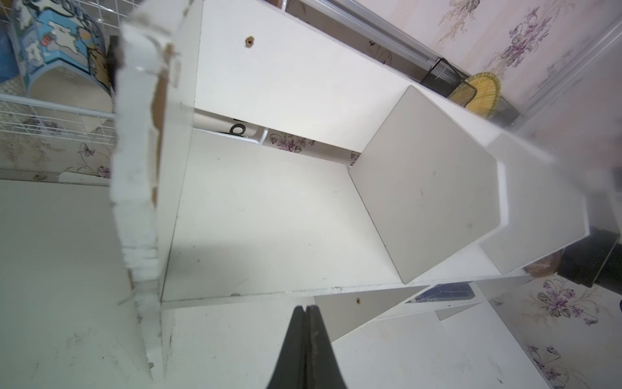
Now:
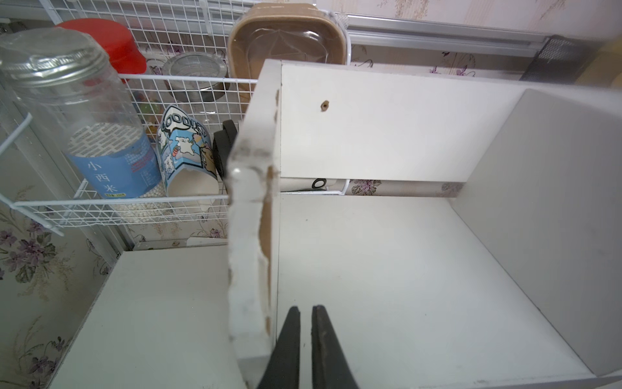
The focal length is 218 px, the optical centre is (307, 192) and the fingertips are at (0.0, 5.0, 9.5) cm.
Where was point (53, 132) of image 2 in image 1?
out of view
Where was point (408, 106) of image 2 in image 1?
[324, 68]
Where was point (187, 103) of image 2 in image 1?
out of view
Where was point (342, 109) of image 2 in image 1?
[265, 51]
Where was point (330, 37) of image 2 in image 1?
out of view
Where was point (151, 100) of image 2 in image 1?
out of view
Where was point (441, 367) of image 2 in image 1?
[311, 278]
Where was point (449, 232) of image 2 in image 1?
[341, 190]
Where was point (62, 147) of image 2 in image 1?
out of view
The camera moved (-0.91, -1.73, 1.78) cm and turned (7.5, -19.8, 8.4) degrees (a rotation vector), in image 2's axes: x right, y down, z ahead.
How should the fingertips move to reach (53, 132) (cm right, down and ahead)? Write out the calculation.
Match in image 1: out of view, so can't triangulate
Depth by eye ≈ 16.1 cm
Right of the camera ≈ -18.8 cm
Down from the camera ≈ -4.1 cm
Offset = (right, down, depth) − fingertips = (-18.8, -4.1, 16.1) − (0.0, 5.0, 9.5) = (-18.8, -9.1, 6.6) cm
Is that point where the fingertips would close? no
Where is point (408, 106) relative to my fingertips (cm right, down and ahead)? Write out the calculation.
Match in image 1: (324, 68)
Lens distortion: small
With the camera's turn undone = (324, 68) rotated by (-7.5, 19.8, -8.4) degrees = (384, 89)
Parallax in x = 384 − 408 = -24 px
Pixels from centre = 384 − 307 = 77 px
Depth = (focal length × move right − pixels from centre × move ahead) ÷ parallax = (218 × (-0.91) − 77 × 1.78) ÷ (-24) = (-198.38 − 137.06) ÷ (-24) = -335.44 ÷ (-24) = 14.0 cm
Right of the camera ≈ 6.5 cm
Down from the camera ≈ -5.1 cm
Offset = (right, down, depth) − fingertips = (6.5, -5.1, 14.0) − (0.0, 5.0, 9.5) = (6.5, -10.1, 4.5) cm
Is that point where the fingertips would close? no
